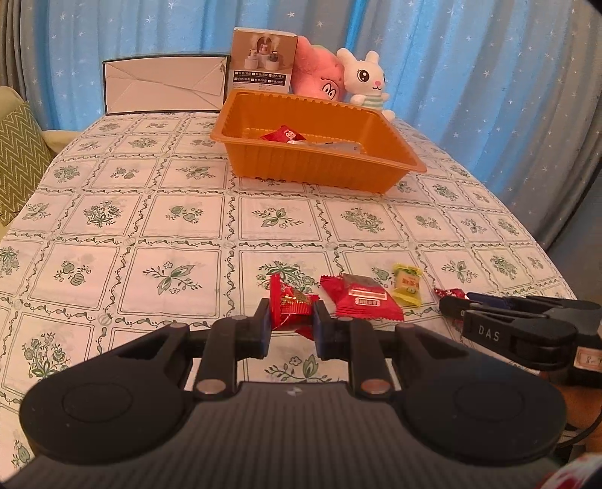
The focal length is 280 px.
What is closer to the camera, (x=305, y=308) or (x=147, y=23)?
(x=305, y=308)

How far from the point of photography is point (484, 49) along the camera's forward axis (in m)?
0.608

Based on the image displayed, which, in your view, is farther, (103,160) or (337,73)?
(337,73)

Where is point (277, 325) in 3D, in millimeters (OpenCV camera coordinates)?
(-8, 44, 135)

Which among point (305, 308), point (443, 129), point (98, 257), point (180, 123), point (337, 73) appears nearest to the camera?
point (305, 308)

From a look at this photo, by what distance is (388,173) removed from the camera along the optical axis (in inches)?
13.48

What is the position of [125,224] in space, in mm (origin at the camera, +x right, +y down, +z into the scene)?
(-176, -14, 257)

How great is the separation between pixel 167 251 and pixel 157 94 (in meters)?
0.423

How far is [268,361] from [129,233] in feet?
0.607

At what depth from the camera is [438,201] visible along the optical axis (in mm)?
405

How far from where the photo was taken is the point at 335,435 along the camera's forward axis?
0.045 meters

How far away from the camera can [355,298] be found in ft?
0.615

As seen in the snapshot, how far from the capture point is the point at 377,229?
1.047ft

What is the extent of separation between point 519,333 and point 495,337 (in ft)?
0.071

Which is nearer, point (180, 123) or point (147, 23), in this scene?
point (180, 123)

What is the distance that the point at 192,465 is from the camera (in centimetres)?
3.5

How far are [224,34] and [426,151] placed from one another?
0.709 m

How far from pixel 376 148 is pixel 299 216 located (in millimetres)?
228

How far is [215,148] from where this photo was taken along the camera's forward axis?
1.313 feet

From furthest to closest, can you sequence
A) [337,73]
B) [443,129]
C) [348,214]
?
1. [443,129]
2. [337,73]
3. [348,214]

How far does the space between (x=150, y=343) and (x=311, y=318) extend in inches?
3.15

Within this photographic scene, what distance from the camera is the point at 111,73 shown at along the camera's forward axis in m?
0.415

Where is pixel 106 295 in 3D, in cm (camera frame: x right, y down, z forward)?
(-15.6, 4.8, 19.3)
